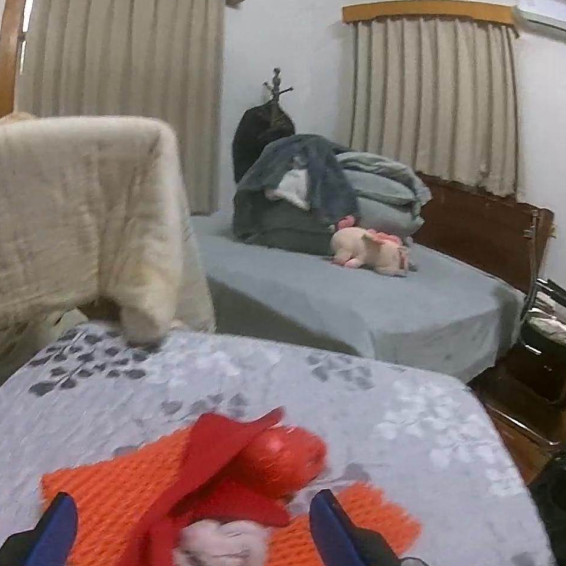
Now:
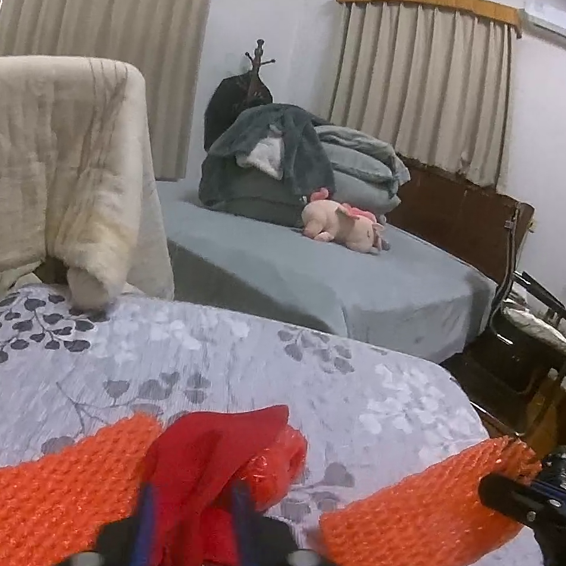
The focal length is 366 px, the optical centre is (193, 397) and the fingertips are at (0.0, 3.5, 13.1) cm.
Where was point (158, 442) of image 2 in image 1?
[207, 444]
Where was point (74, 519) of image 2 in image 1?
[143, 503]
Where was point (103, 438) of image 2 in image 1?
[163, 445]
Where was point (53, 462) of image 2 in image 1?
[124, 461]
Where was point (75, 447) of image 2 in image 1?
[141, 451]
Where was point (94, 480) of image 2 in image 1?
[158, 475]
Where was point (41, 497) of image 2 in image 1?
[116, 486]
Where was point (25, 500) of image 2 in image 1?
[103, 489]
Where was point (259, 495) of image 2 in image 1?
[286, 482]
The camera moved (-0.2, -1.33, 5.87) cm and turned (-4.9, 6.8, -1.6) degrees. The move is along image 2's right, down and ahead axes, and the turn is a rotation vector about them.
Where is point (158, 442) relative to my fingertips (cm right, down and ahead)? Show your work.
Match in image 1: (207, 444)
Lens distortion: small
With the camera's turn undone = (207, 444) rotated by (4.9, -6.8, 1.6) degrees = (163, 412)
Disparity in y = 412 - 442 = -30 px
Pixels from centre = 412 - 397 = 15 px
Depth = (focal length * move down - pixels from centre * move ahead) / disparity = (366 * (-1.33) - 15 * 5.87) / (-30) = (-486.78 - 88.05) / (-30) = -574.83 / (-30) = 19.2 cm
Right of the camera = (x - centre x) * depth / focal length = (158 - 193) * 19.2 / 366 = -1.8 cm
Down from the camera = (y - centre y) * depth / focal length = (442 - 397) * 19.2 / 366 = 2.4 cm
Offset = (right, down, depth) - fingertips = (-1.8, 2.4, 19.2) - (0.0, 3.5, 13.1) = (-1.8, -1.1, 6.1) cm
Between the fingers? no
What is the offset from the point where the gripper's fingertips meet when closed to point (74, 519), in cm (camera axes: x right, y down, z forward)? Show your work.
Match in image 1: (143, 503)
Lens distortion: too large to triangulate
Depth by eye ~ 16.4 cm
Right of the camera ~ -5.8 cm
Down from the camera ~ 6.0 cm
Offset = (right, down, depth) - fingertips = (-5.8, 6.0, 16.4) - (0.0, 3.5, 13.1) = (-5.8, 2.5, 3.3) cm
Between the fingers? no
